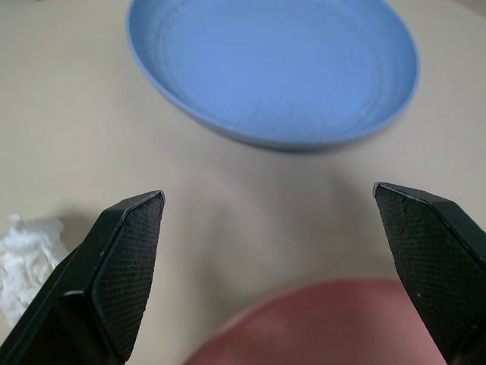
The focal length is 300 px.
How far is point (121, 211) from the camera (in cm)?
7.4
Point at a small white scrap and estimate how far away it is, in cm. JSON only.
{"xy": [33, 250], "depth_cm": 12.9}
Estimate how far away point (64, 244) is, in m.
0.14
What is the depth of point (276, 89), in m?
0.20
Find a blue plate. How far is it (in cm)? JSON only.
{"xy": [279, 74], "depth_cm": 20.7}
